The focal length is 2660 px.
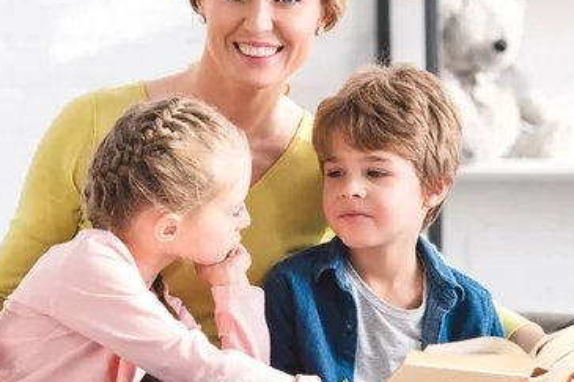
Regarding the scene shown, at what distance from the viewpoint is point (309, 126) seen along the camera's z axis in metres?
3.96

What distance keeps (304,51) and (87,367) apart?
2.52ft

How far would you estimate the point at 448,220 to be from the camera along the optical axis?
19.6 ft

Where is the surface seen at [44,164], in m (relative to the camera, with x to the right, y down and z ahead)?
(-0.33, -0.04, 3.68)

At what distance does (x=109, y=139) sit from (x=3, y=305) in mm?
266

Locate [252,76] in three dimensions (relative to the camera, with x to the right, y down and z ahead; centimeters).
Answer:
(-5, -16, 367)

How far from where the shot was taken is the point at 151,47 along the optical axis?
18.4 feet

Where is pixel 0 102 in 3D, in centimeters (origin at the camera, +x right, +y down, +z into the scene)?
(-59, -18, 547)

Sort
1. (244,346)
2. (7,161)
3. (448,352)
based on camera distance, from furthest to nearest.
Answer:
(7,161), (244,346), (448,352)

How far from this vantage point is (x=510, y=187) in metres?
5.97

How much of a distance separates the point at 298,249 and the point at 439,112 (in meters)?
0.30

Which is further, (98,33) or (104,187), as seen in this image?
(98,33)

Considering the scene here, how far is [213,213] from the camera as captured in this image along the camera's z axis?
3.19 metres

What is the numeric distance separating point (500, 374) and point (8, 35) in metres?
2.96

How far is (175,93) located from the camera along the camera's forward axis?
3817mm

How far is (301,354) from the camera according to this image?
3505mm

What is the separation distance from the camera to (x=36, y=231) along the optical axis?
3.64 metres

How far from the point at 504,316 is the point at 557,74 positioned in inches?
88.2

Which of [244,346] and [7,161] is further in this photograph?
[7,161]

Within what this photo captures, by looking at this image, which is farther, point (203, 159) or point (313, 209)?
point (313, 209)

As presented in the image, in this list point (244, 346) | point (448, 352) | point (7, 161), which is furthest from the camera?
point (7, 161)

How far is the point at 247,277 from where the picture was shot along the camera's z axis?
3.70m

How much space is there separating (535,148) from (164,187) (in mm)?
2665
